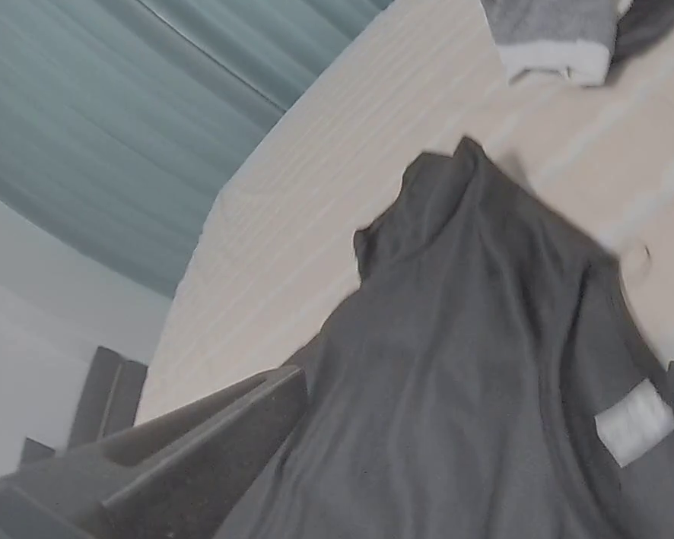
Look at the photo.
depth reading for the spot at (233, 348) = 627 millimeters
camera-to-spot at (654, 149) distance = 172 millimeters
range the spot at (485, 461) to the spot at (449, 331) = 87 millimeters
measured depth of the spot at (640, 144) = 181 millimeters
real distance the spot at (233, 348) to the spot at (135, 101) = 1549 millimeters
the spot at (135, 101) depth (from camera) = 1686 millimeters
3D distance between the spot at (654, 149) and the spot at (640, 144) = 11 millimeters
